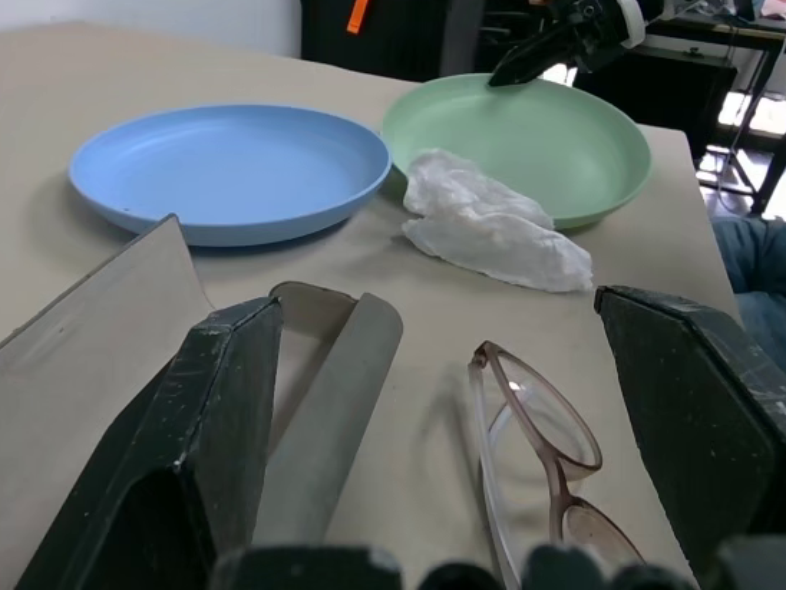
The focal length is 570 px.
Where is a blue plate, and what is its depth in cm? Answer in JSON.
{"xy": [263, 160], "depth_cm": 39.5}
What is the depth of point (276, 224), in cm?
28.9
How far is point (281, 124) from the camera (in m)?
0.45
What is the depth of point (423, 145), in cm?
43.2
